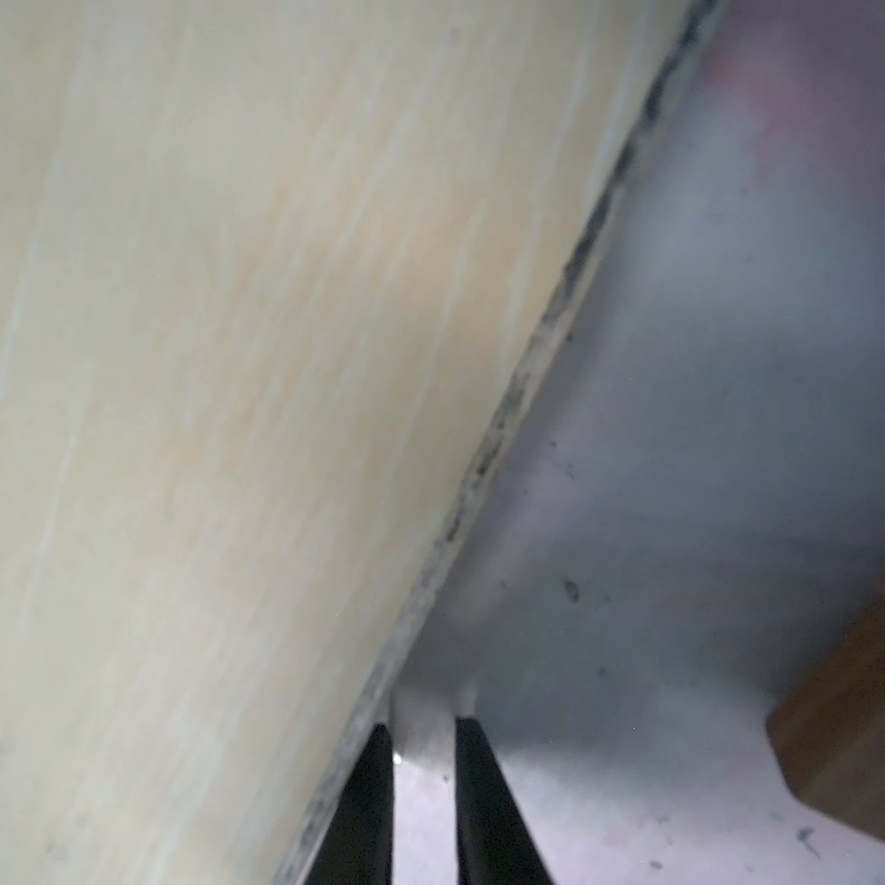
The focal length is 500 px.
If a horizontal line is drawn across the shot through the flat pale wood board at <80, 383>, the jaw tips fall below it.
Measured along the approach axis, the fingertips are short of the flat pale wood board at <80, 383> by 0.8 cm.
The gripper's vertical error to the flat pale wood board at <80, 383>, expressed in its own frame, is 6.4 cm up.
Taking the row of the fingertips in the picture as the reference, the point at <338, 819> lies below it.
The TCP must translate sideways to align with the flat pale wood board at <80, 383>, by 5.0 cm to the left.
